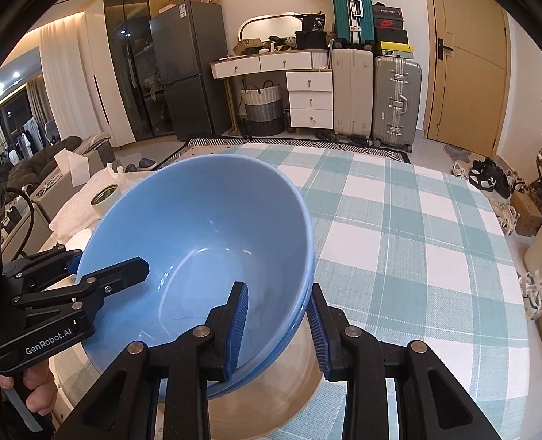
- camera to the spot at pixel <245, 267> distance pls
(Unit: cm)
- 18.7 centimetres
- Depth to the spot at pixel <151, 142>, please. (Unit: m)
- 2.658 metres
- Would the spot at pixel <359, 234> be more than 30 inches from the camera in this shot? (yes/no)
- no
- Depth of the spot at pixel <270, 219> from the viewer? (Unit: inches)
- 6.7 inches
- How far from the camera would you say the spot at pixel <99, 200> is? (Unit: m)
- 0.483 metres
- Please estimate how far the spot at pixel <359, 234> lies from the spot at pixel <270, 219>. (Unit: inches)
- 9.0 inches
